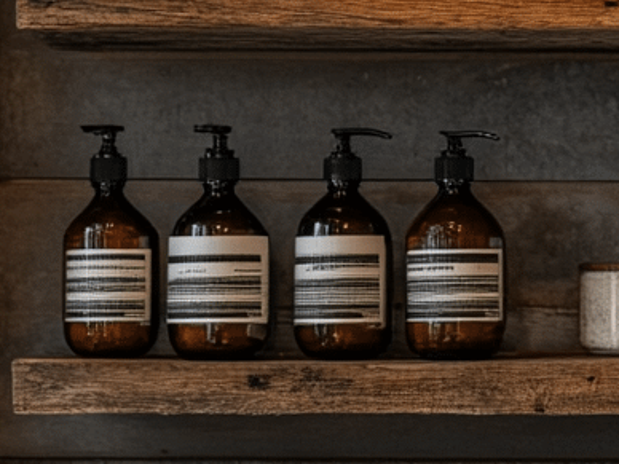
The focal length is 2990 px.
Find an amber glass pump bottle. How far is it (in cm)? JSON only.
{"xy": [109, 263], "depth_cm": 235.2}
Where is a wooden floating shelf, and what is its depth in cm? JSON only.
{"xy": [595, 383], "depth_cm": 229.6}
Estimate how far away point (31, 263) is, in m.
2.481
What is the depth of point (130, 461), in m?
2.476
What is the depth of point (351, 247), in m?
2.351
